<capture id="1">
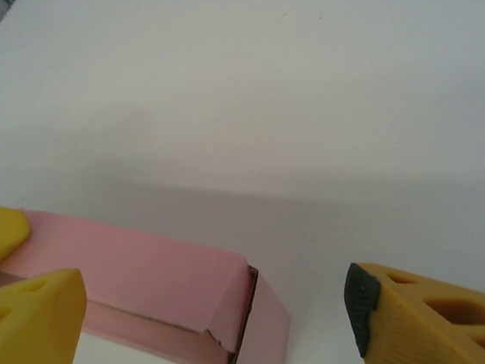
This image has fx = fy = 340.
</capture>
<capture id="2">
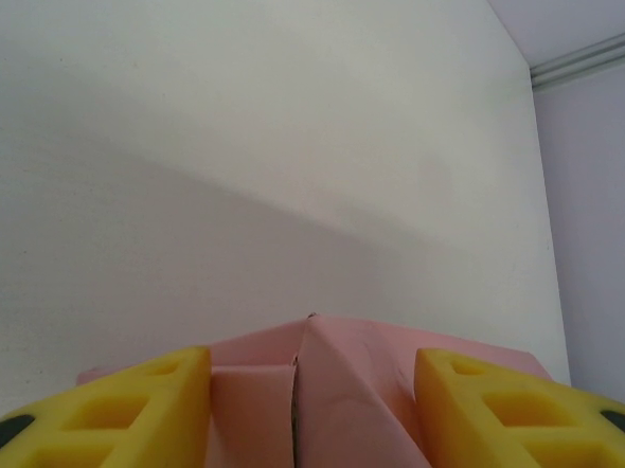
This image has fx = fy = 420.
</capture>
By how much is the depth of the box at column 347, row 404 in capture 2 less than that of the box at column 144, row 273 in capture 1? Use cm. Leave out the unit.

5.8

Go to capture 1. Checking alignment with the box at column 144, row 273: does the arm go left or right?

left

